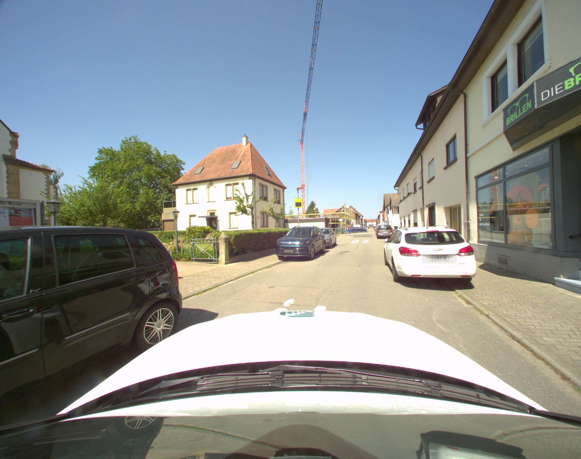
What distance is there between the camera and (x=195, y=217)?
28425 millimetres

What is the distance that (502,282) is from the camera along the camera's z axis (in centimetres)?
543

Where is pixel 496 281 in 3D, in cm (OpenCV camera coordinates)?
(517, 135, 557)

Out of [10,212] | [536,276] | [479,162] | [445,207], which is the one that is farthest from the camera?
[445,207]

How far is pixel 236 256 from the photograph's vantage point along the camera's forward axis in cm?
1012

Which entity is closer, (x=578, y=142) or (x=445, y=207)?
(x=578, y=142)

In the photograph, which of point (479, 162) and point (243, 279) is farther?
point (479, 162)

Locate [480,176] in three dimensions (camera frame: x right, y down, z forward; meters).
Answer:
(6.90, -1.91, 8.08)

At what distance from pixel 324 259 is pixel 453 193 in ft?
23.6

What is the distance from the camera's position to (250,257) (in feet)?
36.5

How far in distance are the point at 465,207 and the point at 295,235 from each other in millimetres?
8159

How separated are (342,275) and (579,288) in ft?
15.9

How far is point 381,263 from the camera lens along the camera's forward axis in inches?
365

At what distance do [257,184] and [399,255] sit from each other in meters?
23.0

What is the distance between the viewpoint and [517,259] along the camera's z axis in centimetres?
604

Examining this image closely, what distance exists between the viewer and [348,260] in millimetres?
9921

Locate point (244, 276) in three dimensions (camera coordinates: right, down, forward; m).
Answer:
(-1.69, 1.61, 7.31)

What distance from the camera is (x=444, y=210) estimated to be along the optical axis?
12.3 meters

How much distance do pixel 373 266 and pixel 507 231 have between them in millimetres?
4316

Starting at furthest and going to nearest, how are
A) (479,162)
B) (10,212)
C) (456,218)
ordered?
(456,218)
(479,162)
(10,212)

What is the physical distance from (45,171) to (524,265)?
41468 millimetres

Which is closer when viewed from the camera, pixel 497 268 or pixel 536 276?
pixel 536 276

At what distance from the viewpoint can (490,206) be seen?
847 cm
